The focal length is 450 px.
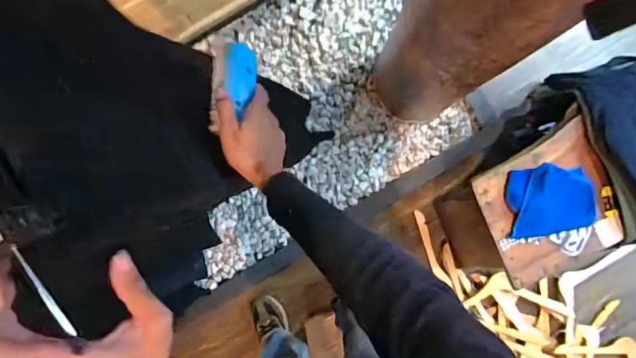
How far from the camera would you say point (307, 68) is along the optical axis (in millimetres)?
1282

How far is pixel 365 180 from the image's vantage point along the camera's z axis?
4.116 feet

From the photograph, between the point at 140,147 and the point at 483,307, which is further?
the point at 483,307

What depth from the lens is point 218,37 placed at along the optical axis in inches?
50.99

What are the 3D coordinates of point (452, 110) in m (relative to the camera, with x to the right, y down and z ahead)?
(0.374, -0.188, 1.258)

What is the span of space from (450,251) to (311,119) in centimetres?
55.9

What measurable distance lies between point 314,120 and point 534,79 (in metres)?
0.644

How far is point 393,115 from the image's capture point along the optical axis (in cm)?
126.1

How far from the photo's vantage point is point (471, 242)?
1300 mm

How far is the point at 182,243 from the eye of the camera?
1.225m

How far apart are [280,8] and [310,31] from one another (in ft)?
0.326

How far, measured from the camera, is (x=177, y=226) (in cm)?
121.2

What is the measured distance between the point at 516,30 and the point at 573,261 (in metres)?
0.544

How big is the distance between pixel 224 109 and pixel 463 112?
0.892m

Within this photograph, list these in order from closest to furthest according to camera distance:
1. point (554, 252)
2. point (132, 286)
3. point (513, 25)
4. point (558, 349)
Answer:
point (132, 286)
point (513, 25)
point (554, 252)
point (558, 349)

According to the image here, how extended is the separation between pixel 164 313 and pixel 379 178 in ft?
3.153

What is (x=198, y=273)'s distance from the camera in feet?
4.101

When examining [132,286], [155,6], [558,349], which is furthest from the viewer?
[558,349]

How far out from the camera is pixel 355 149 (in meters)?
1.263

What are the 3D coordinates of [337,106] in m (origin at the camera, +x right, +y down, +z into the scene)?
(0.054, -0.198, 1.274)

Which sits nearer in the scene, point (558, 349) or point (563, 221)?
point (563, 221)

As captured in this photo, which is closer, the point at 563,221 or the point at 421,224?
the point at 563,221

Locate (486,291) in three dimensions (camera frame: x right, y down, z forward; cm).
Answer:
(49.6, 33.1, 128.2)
